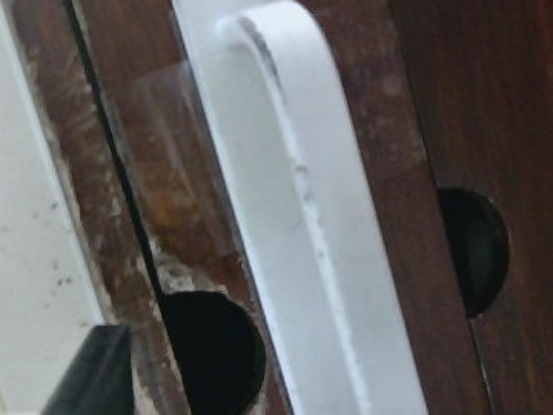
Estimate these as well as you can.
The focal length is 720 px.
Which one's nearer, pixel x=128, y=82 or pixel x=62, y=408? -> pixel x=62, y=408
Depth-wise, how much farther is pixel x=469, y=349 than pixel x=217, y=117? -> about 0.036 metres
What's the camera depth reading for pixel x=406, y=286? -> about 0.197 metres
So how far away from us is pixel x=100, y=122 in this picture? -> about 0.167 metres
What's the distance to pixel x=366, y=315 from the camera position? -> about 0.154 metres
